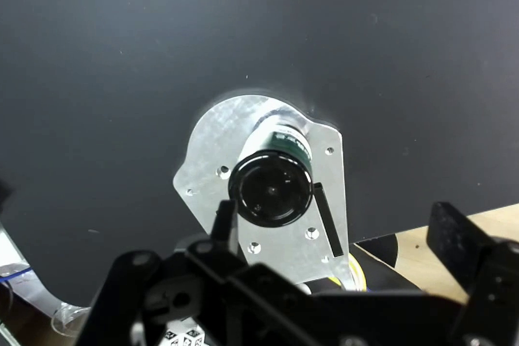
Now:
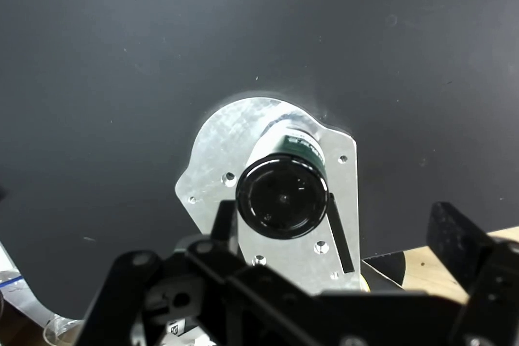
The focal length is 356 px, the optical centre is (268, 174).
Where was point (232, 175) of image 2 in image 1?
[226, 168]
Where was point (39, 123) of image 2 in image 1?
[41, 124]
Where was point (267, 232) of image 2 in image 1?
[258, 221]
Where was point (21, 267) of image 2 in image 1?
[30, 260]
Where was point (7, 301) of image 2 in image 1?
[15, 293]
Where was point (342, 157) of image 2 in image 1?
[329, 149]
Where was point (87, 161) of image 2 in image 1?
[88, 158]
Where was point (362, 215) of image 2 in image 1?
[349, 202]
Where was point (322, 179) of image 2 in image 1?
[306, 172]
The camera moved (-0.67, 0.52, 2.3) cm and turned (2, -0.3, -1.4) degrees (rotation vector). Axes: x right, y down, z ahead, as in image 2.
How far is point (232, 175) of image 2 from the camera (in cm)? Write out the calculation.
Match in image 1: (226, 168)
Lens distortion: small
Corrected for the turn = (226, 168) rotated by (-2, 0.3, 1.4) degrees = (228, 179)
Disparity in x = 228 - 232 = -4 px, too small to triangulate
Depth: about 36.3 cm
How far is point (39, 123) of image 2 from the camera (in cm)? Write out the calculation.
Match in image 1: (41, 124)
Lens distortion: small
Corrected for the turn = (41, 124) rotated by (-2, 0.3, 1.4) degrees = (46, 131)
Disparity in y = 131 - 123 = 8 px, too small to triangulate
Depth: about 37.8 cm
